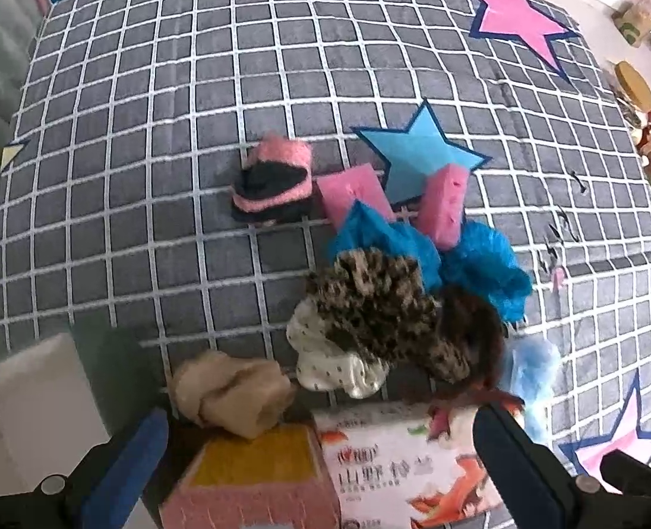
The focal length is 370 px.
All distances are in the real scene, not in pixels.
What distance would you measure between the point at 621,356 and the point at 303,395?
1.229 ft

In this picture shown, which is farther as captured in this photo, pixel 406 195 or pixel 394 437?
pixel 406 195

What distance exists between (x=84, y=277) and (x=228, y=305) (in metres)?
0.135

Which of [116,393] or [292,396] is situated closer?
[116,393]

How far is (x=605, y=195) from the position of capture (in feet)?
1.143

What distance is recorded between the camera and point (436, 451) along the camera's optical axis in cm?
21.2

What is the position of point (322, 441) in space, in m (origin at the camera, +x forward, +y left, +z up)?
(0.209, 0.002, -0.111)

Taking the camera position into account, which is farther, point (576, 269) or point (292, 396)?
point (576, 269)

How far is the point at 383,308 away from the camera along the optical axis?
0.195 metres

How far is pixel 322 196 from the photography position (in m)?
0.301

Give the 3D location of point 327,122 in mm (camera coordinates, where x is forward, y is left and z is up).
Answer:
(316, -2, 131)

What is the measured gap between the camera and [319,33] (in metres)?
0.333

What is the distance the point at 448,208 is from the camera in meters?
0.270

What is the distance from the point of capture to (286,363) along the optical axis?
27.5 cm

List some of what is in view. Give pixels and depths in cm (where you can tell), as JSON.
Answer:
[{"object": "leopard scrunchie", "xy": [375, 307], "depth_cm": 20.7}, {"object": "grey checked cloth", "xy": [186, 134], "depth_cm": 29.8}, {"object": "white open box", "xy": [14, 431]}, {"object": "beige scrunchie", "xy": [227, 390], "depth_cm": 22.0}]

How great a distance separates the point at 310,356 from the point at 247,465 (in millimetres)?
87

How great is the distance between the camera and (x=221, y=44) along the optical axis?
1.047 feet

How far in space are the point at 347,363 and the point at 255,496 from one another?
4.32 inches
